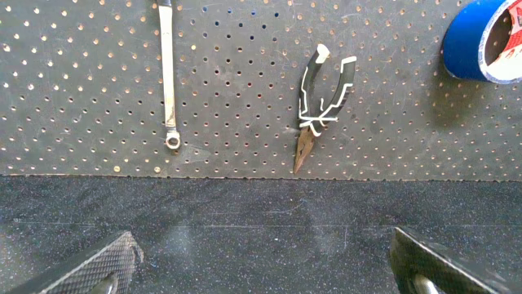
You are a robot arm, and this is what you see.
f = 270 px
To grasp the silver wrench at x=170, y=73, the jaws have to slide left.
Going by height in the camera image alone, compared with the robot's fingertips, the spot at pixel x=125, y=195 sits higher.
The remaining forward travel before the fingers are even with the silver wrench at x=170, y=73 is 22.9cm.
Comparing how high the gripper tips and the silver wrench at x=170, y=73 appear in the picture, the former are lower.
